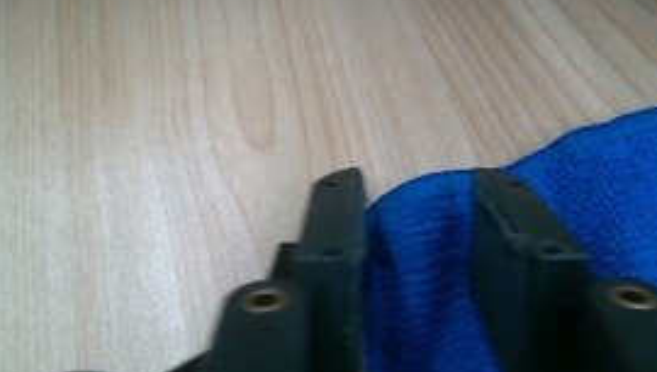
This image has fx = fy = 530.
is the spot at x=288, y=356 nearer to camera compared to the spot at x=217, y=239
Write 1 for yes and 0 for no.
1
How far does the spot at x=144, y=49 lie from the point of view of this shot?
13.7 cm
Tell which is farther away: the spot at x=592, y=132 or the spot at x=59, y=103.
the spot at x=59, y=103
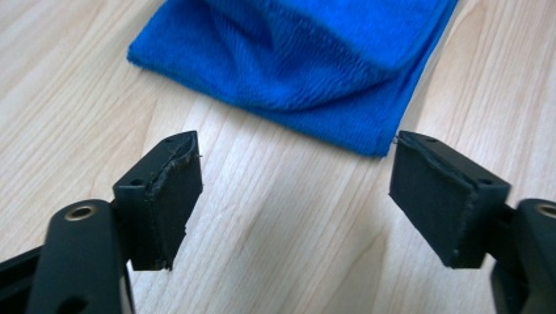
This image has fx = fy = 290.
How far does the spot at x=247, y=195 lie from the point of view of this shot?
13.0 cm
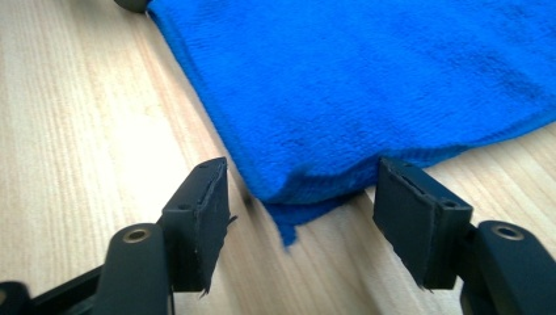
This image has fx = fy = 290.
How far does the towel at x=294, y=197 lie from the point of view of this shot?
9.2 cm
